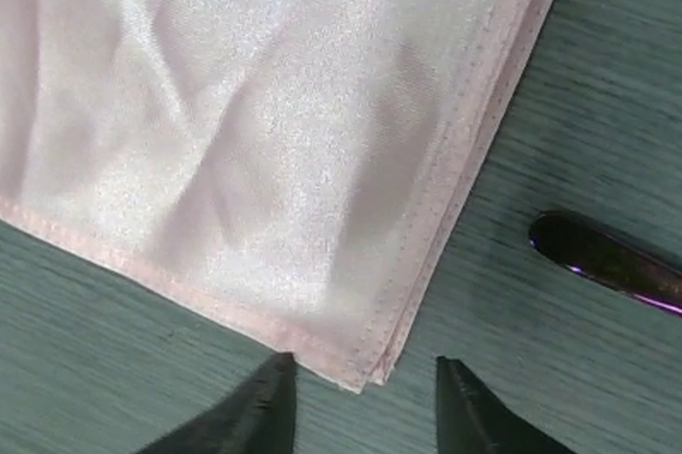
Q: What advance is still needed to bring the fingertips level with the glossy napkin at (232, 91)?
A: 5.2 cm
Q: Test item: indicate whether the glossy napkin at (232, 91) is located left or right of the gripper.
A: left
